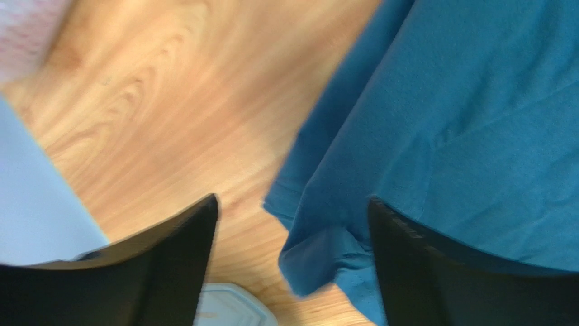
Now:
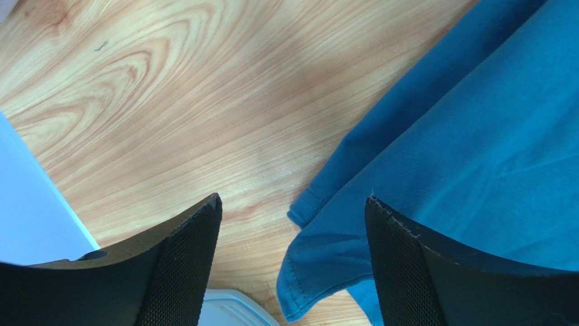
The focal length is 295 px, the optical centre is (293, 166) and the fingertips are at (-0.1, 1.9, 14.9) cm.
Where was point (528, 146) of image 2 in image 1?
[455, 115]
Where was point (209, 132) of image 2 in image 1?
[194, 140]
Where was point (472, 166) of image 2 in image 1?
[403, 143]
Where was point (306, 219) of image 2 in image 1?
[279, 209]
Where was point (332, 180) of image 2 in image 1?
[293, 170]
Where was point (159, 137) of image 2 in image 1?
[157, 150]
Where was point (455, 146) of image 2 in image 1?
[383, 128]
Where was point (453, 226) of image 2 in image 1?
[410, 201]
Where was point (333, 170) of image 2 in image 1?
[293, 161]
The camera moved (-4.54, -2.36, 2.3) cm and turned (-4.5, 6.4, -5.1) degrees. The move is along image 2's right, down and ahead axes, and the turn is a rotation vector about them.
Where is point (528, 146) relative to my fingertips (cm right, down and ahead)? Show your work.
In image 1: (455, 115)
Lens distortion: small
With the camera's turn undone = (455, 115) rotated by (4.5, -6.4, 5.1) degrees = (421, 107)
Disparity in x = 421 - 528 = -107 px
Pixels from centre = 421 - 293 = 128 px
Depth = (focal length × move right - pixels from centre × move ahead) / disparity = (295 × (-4.54) - 128 × 2.3) / (-107) = (-1339.3 - 294.4) / (-107) = -1633.7 / (-107) = 15.3 cm
Right of the camera ≈ 12.4 cm
Down from the camera ≈ -1.0 cm
From the fingertips = (right, down, depth) - fingertips = (12.4, -1.0, 15.3) - (-0.1, 1.9, 14.9) = (12.5, -2.9, 0.4) cm
Is that point where the fingertips would close? no
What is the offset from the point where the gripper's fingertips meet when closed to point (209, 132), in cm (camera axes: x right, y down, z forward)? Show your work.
In image 1: (194, 140)
Lens distortion: small
With the camera's turn undone = (194, 140) rotated by (4.5, -6.4, 5.1) degrees = (158, 104)
Disparity in x = 158 - 209 = -51 px
Pixels from centre = 158 - 293 = -135 px
Depth = (focal length × move right - pixels from centre × move ahead) / disparity = (295 × (-4.54) - (-135) × 2.3) / (-51) = (-1339.3 - (-310.5)) / (-51) = -1028.8 / (-51) = 20.2 cm
Right of the camera = (x - centre x) × depth / focal length = (209 - 293) × 20.2 / 295 = -5.8 cm
Down from the camera = (y - centre y) × depth / focal length = (132 - 166) × 20.2 / 295 = -2.3 cm
From the fingertips = (right, down, depth) - fingertips = (-5.8, -2.3, 20.2) - (-0.1, 1.9, 14.9) = (-5.7, -4.2, 5.3) cm
Is that point where the fingertips would close? no
